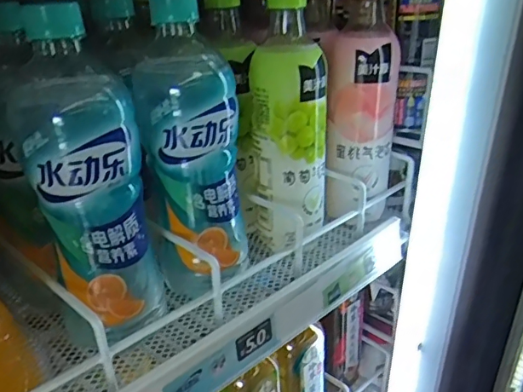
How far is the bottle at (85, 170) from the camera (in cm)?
32.0
